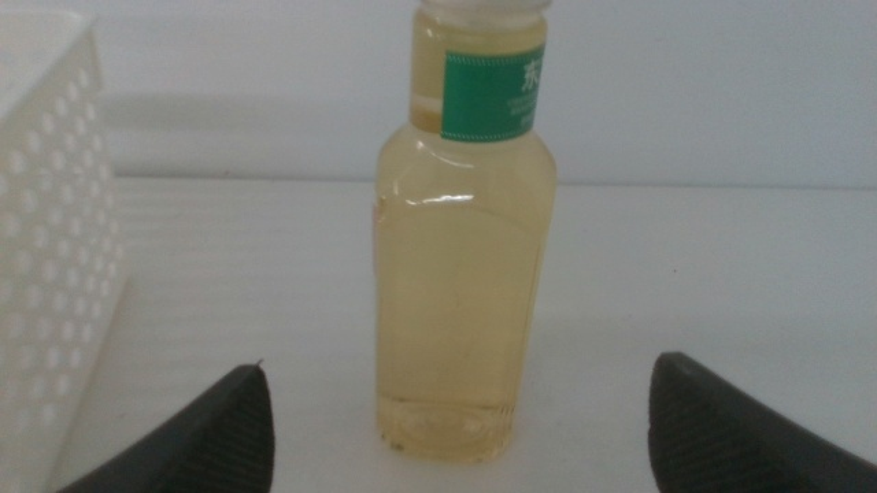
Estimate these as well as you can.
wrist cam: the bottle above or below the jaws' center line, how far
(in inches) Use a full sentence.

In the end effector frame, the vertical misalignment between the approach axis and the bottle is 0.9 inches up.

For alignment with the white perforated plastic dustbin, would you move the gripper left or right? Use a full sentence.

In this image, the white perforated plastic dustbin sits on the gripper's left.

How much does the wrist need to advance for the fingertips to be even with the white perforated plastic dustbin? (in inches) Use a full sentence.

The forward offset of the white perforated plastic dustbin from the gripper's fingertips along the gripper's axis is 5.2 inches.

